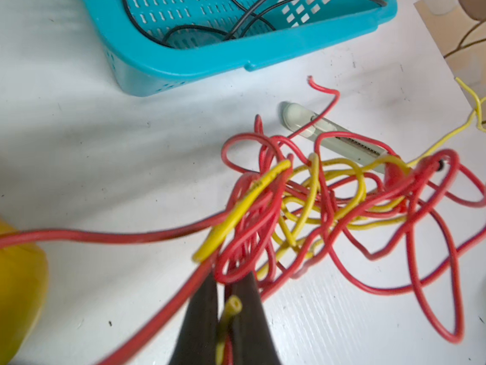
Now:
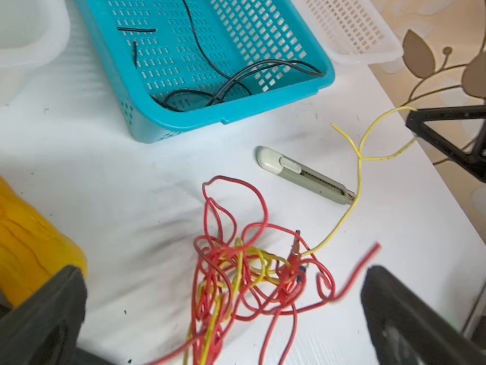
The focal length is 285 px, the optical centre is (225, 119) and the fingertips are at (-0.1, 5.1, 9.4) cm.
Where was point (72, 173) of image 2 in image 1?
[35, 136]
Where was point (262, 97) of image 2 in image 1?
[300, 33]
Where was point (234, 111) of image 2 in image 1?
[263, 52]
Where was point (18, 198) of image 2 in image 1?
out of view
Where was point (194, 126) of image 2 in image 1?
[205, 73]
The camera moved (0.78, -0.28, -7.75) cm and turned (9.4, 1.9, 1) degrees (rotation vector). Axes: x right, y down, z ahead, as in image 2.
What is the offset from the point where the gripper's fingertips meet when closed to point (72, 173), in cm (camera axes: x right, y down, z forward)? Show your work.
Same point in image 1: (35, 136)
Lens distortion: small
Without the rotation = (35, 136) rotated by (-9.4, -1.9, -1) degrees = (17, 188)
Shift in x = 17 - 72 = -55 px
Pixels from centre = 17 - 225 = -208 px
Depth = (focal length * move right - pixels from centre * move ahead) / shift = (285 * 0.78 - (-208) * (-7.75)) / (-55) = (222.3 - 1612) / (-55) = -1389.7 / (-55) = 25.3 cm
Right of the camera: about -13.6 cm
Down from the camera: about 4.4 cm
From the fingertips = (right, down, depth) - fingertips = (-13.6, 4.4, 25.3) - (-0.1, 5.1, 9.4) = (-13.5, -0.7, 15.9) cm
Between the fingers? no
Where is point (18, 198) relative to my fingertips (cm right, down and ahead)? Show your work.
Same point in image 1: out of view, so can't triangulate
Depth by eye: about 18.6 cm
Right of the camera: about -13.6 cm
Down from the camera: about 4.8 cm
From the fingertips = (right, down, depth) - fingertips = (-13.6, 4.8, 18.6) - (-0.1, 5.1, 9.4) = (-13.5, -0.3, 9.2) cm
Between the fingers? no
